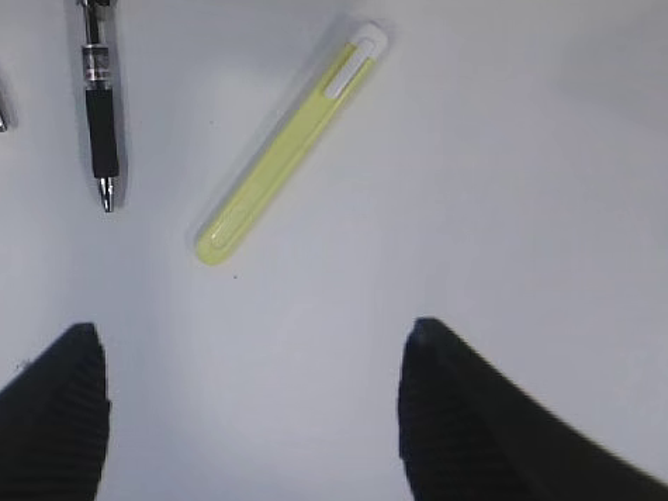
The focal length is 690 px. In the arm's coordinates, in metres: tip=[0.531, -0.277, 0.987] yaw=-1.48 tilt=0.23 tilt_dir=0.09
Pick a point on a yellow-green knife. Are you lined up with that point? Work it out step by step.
Yellow-green knife: pixel (291, 145)
Going straight down, the gripper lands at: (242, 166)
Offset right in the image ≈ 0.022 m
Offset up in the image ≈ 0.010 m
Image right, in the arm's axes = (cos(yaw), sin(yaw)) = (cos(-1.48), sin(-1.48)) = (0.091, -0.996)
Image up, in the arm's axes = (-sin(yaw), cos(yaw)) = (0.996, 0.091)
Move = offset right · image right + offset up · image up = 0.022 · (0.091, -0.996) + 0.010 · (0.996, 0.091) = (0.012, -0.021) m
Goal = tip + move = (0.531, -0.277) + (0.012, -0.021) = (0.543, -0.298) m
Length of the move = √(0.012² + (-0.021)²) = 0.024 m
Lined up (within 0.02 m)? 0.024 ≥ 0.02, so no
